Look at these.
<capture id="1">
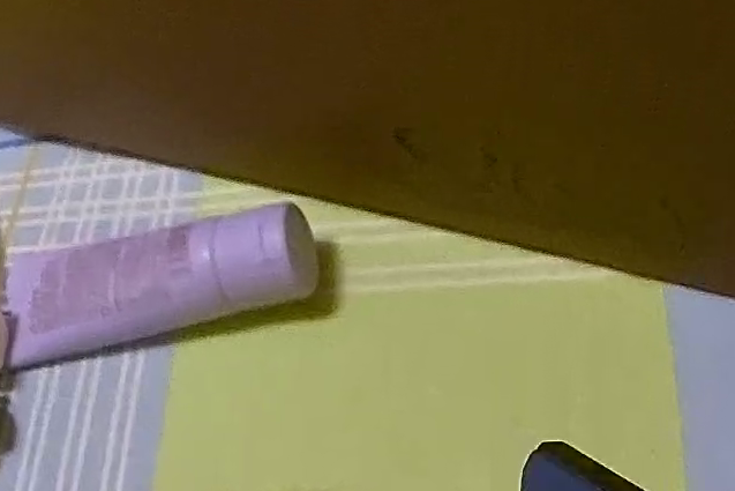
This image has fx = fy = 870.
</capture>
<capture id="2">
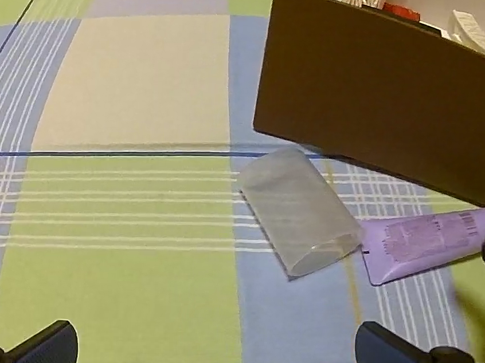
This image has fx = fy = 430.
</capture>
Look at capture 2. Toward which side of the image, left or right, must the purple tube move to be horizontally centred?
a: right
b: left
b
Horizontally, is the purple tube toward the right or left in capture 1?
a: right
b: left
b
